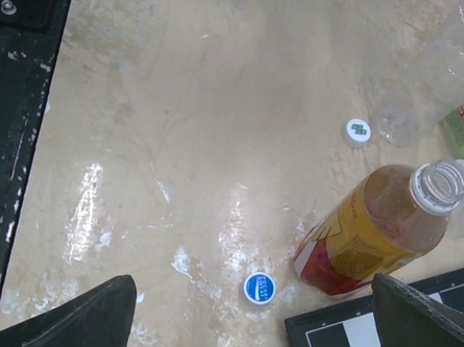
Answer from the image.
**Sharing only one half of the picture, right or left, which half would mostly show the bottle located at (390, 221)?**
right

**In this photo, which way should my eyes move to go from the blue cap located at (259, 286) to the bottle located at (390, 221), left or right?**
right

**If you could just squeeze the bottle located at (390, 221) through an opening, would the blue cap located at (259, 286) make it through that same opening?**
yes

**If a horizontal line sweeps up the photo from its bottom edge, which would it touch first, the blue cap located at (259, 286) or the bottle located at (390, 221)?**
the blue cap

